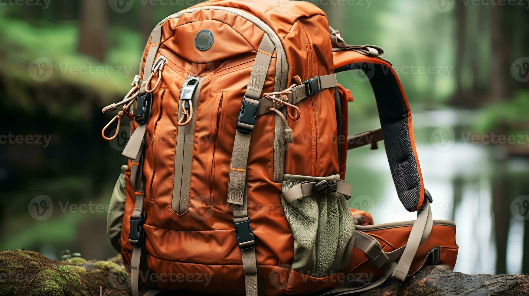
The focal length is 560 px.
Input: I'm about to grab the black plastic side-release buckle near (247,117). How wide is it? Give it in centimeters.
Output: That'd be about 2.8 cm.
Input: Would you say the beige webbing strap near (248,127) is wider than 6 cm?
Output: No
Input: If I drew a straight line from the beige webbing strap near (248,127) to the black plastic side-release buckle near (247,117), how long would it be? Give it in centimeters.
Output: 1.7 cm or so.
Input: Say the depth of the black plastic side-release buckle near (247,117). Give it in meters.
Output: Around 0.954 m.
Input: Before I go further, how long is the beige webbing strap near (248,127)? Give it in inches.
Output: It's about 11.7 in long.
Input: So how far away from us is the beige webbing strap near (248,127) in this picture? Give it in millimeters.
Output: Its depth is about 955 mm.
